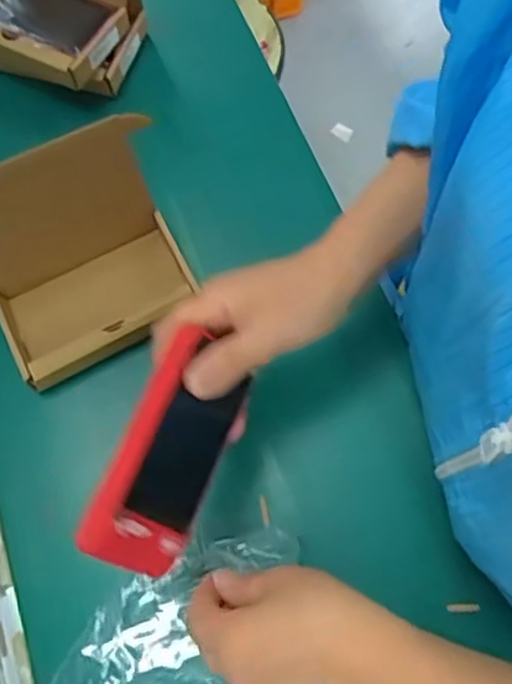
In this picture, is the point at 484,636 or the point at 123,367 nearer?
the point at 484,636

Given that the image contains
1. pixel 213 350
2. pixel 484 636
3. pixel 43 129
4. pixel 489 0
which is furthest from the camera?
pixel 43 129

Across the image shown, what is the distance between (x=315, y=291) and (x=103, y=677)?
264 mm

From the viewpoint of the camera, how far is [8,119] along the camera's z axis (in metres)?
0.606

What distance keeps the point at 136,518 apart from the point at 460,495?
0.160 metres

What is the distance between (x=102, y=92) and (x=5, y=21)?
9.4 cm

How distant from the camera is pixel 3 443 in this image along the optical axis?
513 millimetres

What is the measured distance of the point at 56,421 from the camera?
0.518 metres

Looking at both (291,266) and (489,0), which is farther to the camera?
(291,266)

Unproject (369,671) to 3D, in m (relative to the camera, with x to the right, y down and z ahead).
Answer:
(0.055, 0.156, 0.360)

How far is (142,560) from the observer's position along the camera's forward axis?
14.52 inches

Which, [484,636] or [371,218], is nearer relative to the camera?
[371,218]

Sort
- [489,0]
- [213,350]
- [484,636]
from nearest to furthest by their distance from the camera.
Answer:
[489,0]
[213,350]
[484,636]

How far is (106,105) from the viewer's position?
1.979 feet

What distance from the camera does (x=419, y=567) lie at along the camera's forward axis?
474 millimetres

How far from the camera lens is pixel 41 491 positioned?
0.506m

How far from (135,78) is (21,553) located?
1.290ft

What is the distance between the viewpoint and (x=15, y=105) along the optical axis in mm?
607

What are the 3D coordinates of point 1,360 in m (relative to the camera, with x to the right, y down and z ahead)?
(-0.181, 0.011, 0.520)

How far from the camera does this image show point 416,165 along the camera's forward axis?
0.383 meters

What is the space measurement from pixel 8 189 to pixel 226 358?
0.609 ft

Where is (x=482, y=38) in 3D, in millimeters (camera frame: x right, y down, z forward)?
(84, -112, 242)

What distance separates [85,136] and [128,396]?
0.620 feet
